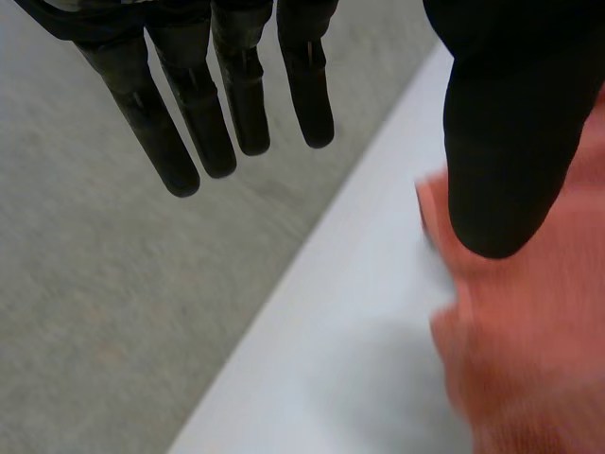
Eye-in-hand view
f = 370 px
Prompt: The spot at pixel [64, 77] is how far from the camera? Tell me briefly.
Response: The spot at pixel [64, 77] appears at a camera distance of 51.3 cm.

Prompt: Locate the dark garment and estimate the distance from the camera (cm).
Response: This photo doesn't show any dark garment.

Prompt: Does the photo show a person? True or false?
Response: False.

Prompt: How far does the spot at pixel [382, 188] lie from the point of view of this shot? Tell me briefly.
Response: Along the camera's viewing axis, the spot at pixel [382, 188] is 53.1 cm out.

